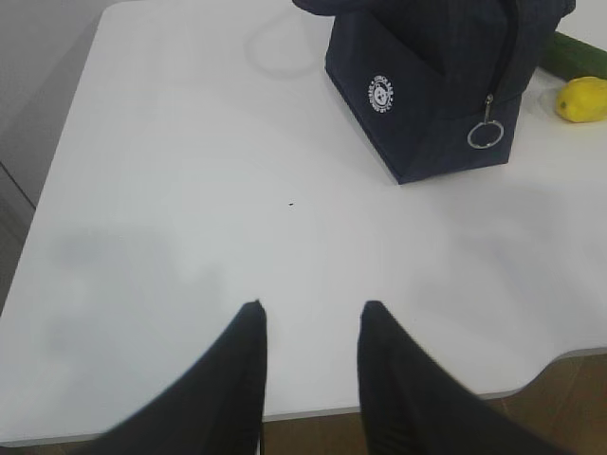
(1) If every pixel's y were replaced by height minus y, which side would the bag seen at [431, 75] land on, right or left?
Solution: Right
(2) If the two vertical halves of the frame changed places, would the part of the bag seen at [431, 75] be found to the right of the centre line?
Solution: No
